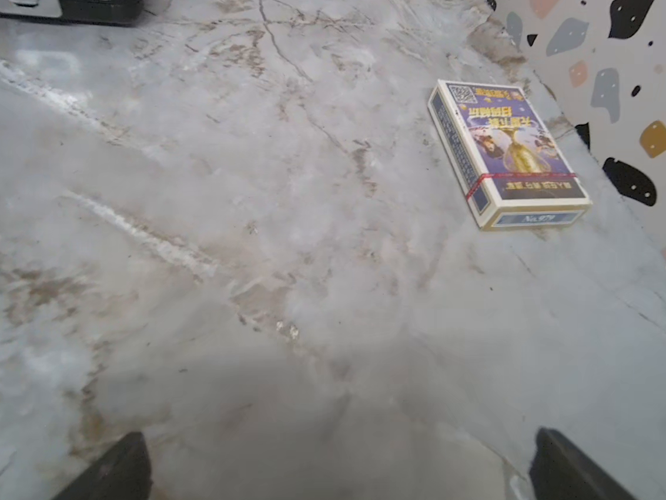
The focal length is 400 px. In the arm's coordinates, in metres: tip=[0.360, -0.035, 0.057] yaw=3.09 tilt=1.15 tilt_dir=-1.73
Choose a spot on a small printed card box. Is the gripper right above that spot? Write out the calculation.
Small printed card box: at (509, 153)
Going straight down, the gripper lands at: (318, 481)
Offset right in the image: about 0.094 m
Offset up in the image: about 0.143 m
Image right, in the arm's axes = (cos(yaw), sin(yaw)) = (cos(3.09), sin(3.09)) = (-0.999, 0.052)
Image up, in the arm's axes = (-sin(yaw), cos(yaw)) = (-0.052, -0.999)
Move = offset right * image right + offset up * image up = 0.094 * (-0.999, 0.052) + 0.143 * (-0.052, -0.999) = (-0.101, -0.138) m
New position = tip + move = (0.360, -0.035) + (-0.101, -0.138) = (0.259, -0.173) m
Distance to move = sqrt((-0.101)^2 + (-0.138)^2) = 0.171 m
Lined up (within 0.02 m)? 0.171 >= 0.02, so no
